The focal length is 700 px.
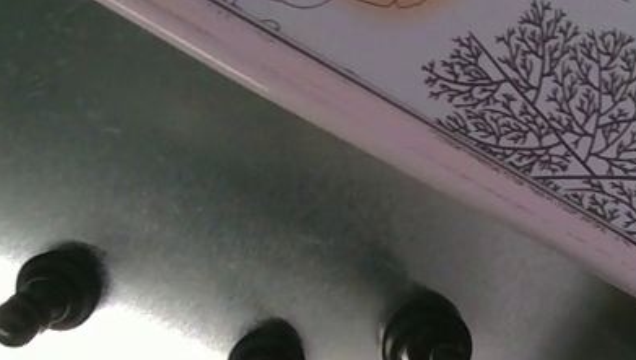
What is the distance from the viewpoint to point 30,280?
0.441 feet

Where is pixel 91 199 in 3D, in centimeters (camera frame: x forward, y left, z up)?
(13.8, 4.3, -0.4)

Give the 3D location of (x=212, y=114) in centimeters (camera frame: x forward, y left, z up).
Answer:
(13.4, 2.0, 1.2)

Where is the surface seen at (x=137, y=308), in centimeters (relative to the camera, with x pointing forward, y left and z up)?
(14.1, 3.6, -2.6)

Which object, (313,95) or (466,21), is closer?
(313,95)

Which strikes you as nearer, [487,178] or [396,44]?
[487,178]

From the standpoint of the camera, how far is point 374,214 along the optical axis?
135 millimetres

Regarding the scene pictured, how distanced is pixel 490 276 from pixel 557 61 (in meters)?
0.043

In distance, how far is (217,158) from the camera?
13.5 cm

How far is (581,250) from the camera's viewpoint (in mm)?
82

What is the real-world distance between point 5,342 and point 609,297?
0.111 metres

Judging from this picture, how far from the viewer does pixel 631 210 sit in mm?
135

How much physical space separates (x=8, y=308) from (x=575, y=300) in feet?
0.342

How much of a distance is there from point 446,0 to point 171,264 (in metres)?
0.073

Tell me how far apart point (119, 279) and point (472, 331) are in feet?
0.234

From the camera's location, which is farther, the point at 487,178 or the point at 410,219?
the point at 410,219

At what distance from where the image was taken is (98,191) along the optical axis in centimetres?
13.8

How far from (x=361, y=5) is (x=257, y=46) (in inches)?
0.82

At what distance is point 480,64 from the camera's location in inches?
5.23

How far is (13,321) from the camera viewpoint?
0.389ft

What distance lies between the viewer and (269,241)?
137 mm
